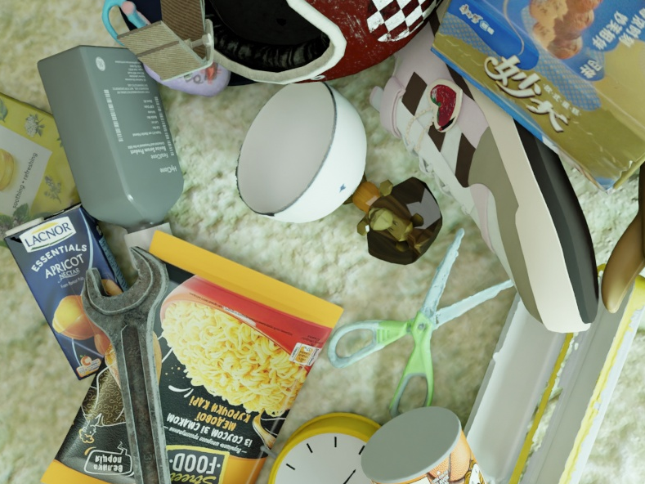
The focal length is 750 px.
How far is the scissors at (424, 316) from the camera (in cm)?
60.6
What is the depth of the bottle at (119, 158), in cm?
59.6
